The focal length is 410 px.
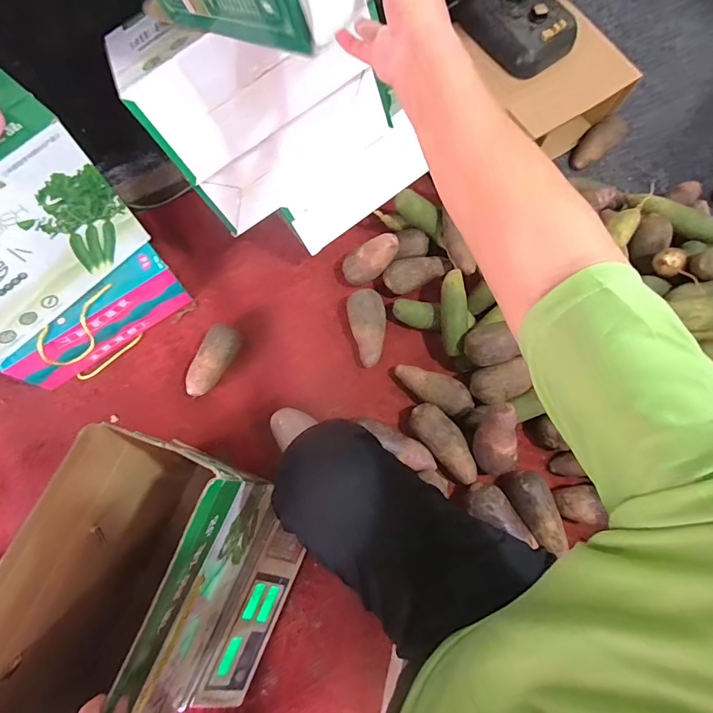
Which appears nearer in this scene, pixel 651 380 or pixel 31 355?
pixel 651 380

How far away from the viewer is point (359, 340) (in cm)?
85.8

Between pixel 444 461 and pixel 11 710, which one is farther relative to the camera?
pixel 444 461

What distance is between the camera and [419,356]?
0.878m

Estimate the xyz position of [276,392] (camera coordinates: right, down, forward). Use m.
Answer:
(-0.167, 0.076, 0.847)

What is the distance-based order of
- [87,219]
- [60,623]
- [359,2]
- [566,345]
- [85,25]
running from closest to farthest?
[566,345] < [359,2] < [60,623] < [87,219] < [85,25]

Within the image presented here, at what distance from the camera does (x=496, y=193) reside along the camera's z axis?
0.272 metres

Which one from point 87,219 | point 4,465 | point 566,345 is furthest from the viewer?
point 4,465

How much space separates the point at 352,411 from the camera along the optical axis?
0.813m

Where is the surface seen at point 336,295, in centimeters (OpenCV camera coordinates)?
(-4.6, -14.1, 94.5)

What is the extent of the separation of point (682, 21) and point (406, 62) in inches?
57.61

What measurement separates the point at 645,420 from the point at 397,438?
0.578 meters

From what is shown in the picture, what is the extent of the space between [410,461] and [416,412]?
9.4 cm

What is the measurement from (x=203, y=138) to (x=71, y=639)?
0.676 metres

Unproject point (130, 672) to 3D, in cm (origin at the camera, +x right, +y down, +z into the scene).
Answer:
(-18.7, 26.2, 33.7)

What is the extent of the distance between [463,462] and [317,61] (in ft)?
2.296

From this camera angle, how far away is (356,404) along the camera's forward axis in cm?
82.0

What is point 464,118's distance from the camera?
0.911 feet

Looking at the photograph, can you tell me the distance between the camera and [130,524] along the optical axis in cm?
54.3

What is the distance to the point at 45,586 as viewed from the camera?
0.417 meters

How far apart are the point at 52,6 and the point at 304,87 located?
1.683 ft

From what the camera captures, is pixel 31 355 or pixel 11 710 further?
pixel 31 355

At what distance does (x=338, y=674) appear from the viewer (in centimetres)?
73.0
